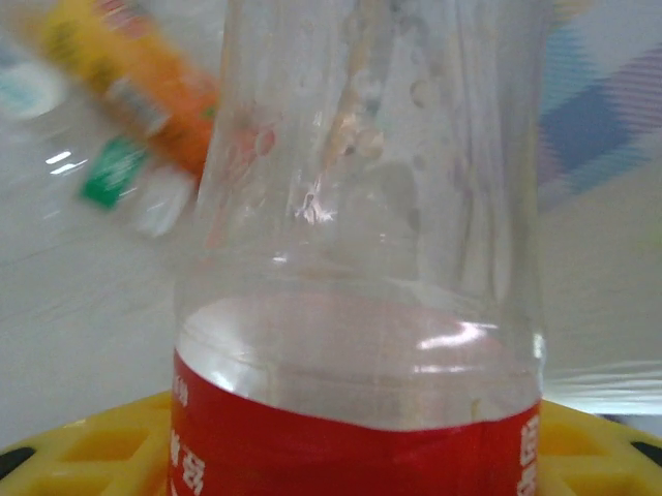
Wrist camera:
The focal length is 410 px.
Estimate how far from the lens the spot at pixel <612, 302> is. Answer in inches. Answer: I'd estimate 13.3 in.
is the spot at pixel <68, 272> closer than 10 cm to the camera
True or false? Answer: False
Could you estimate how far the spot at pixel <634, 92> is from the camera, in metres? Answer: 0.488 m.
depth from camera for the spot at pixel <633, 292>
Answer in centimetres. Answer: It's 32.6 cm away.
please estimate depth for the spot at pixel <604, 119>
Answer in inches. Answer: The spot at pixel <604, 119> sits about 20.3 in away.
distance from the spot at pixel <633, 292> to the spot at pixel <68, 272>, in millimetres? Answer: Straight line: 405 mm.
